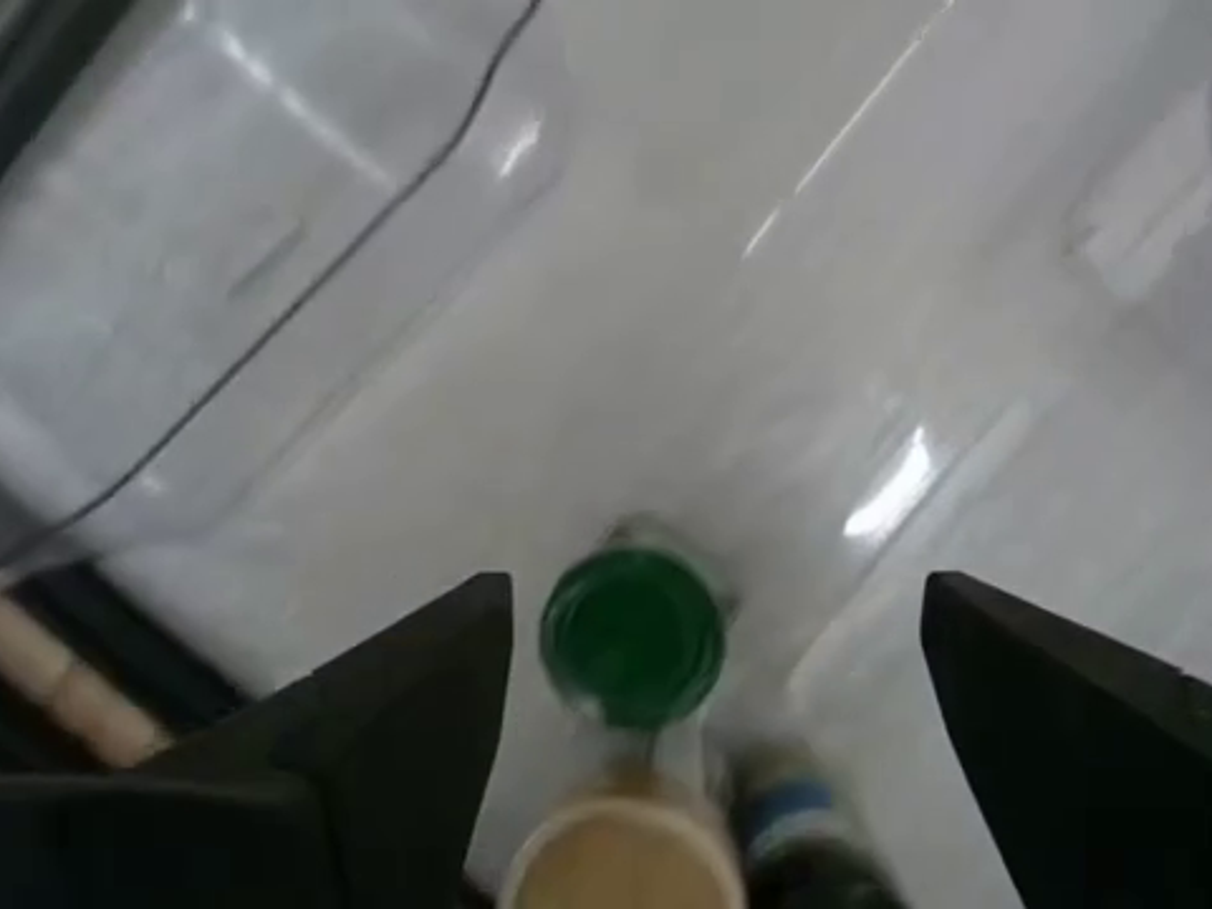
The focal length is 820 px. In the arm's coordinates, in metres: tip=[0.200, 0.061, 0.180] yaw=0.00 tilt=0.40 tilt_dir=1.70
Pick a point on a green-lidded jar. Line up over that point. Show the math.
Green-lidded jar: pixel (637, 642)
Spot straight below the gripper: (705, 540)
Offset right in the picture: about -0.017 m
Offset up in the picture: about -0.019 m
Picture right, in the arm's axes = (cos(yaw), sin(yaw)) = (cos(0.00), sin(0.00)) = (1.000, 0.000)
Picture up, in the arm's axes = (-sin(yaw), cos(yaw)) = (0.000, 1.000)
Move = offset right * picture right + offset up * picture up = -0.017 * (1.000, 0.000) + (-0.019) * (0.000, 1.000) = (-0.017, -0.019) m
Target = tip + move = (0.200, 0.061) + (-0.017, -0.019) = (0.183, 0.042) m
Length of the move = sqrt((-0.017)^2 + (-0.019)^2) = 0.025 m
Already lined up (within 0.02 m)? 0.025 >= 0.02, so no
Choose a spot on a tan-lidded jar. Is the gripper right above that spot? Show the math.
Tan-lidded jar: pixel (619, 857)
Spot straight below the gripper: (705, 540)
Offset right in the picture: about -0.022 m
Offset up in the picture: about -0.069 m
Picture right, in the arm's axes = (cos(yaw), sin(yaw)) = (cos(0.00), sin(0.00)) = (1.000, 0.000)
Picture up, in the arm's axes = (-sin(yaw), cos(yaw)) = (0.000, 1.000)
Move = offset right * picture right + offset up * picture up = -0.022 * (1.000, 0.000) + (-0.069) * (0.000, 1.000) = (-0.022, -0.069) m
Target = tip + move = (0.200, 0.061) + (-0.022, -0.069) = (0.178, -0.008) m
Length of the move = sqrt((-0.022)^2 + (-0.069)^2) = 0.072 m
Lined up (within 0.02 m)? 0.072 >= 0.02, so no
